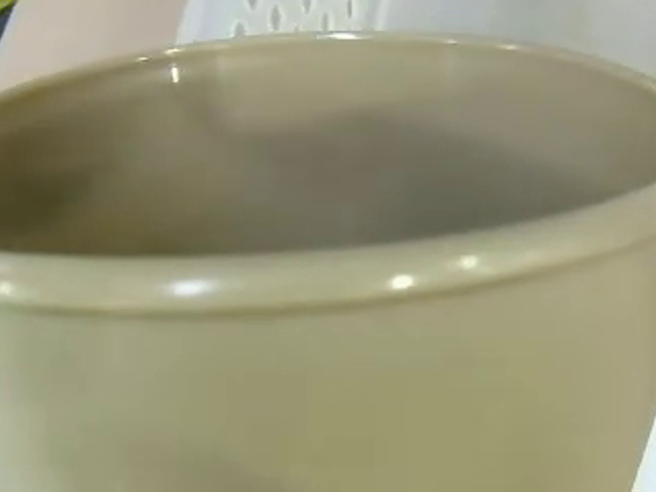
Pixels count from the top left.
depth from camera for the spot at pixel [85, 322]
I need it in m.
0.044 meters
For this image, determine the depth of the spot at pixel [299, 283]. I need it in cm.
4.3 centimeters
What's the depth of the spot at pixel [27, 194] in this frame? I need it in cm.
9.9 centimeters
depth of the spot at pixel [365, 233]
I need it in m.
0.116 meters
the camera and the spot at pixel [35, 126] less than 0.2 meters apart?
Yes
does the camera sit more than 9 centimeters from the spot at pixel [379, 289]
No
